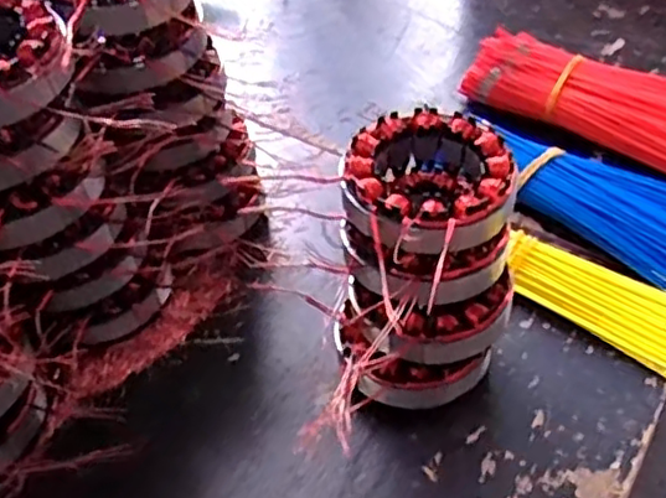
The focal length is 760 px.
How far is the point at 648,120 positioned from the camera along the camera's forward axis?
1.803 feet

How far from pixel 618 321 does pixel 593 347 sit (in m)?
0.022

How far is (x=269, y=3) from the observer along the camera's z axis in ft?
2.548

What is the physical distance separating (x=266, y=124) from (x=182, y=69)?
0.692 feet

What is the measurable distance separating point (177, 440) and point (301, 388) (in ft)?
0.241

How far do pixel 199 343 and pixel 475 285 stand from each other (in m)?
0.180

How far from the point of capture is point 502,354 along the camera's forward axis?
443 mm

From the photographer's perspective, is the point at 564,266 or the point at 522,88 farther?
the point at 522,88

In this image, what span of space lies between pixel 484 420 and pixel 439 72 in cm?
37.2

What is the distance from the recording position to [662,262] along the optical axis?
0.469 m

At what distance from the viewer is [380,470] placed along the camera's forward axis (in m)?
0.389

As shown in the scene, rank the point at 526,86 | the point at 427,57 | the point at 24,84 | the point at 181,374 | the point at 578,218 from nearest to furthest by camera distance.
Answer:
1. the point at 24,84
2. the point at 181,374
3. the point at 578,218
4. the point at 526,86
5. the point at 427,57

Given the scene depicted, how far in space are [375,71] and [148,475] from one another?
0.418 metres

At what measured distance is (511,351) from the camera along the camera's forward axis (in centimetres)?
44.5

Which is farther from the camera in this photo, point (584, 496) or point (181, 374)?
point (181, 374)

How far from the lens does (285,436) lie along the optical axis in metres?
0.414

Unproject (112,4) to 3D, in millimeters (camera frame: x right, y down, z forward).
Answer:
(-110, -122, 391)

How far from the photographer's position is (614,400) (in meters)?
0.412

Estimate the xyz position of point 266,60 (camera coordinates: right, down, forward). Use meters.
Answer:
(-0.060, -0.172, 0.698)

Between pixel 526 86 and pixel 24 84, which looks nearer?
pixel 24 84

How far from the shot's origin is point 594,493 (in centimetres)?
37.0

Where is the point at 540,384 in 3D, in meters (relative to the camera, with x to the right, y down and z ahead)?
(0.120, 0.079, 0.427)

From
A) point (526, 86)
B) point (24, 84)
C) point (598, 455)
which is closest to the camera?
point (24, 84)
